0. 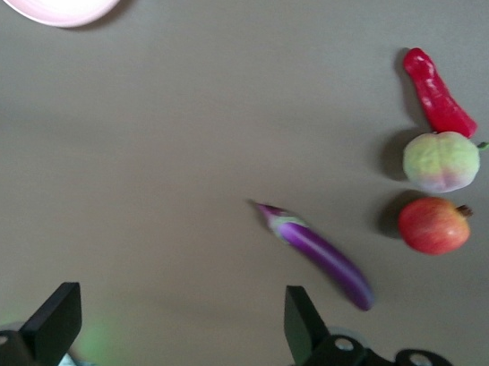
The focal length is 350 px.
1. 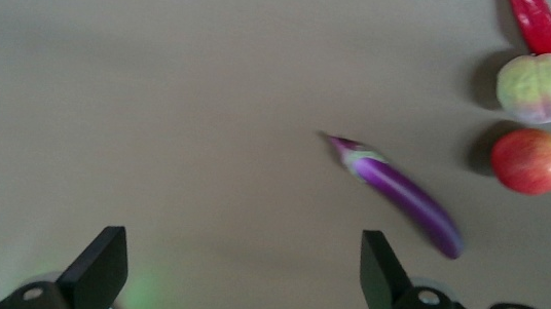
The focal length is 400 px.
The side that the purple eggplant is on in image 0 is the right.
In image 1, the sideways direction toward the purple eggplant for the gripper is right.
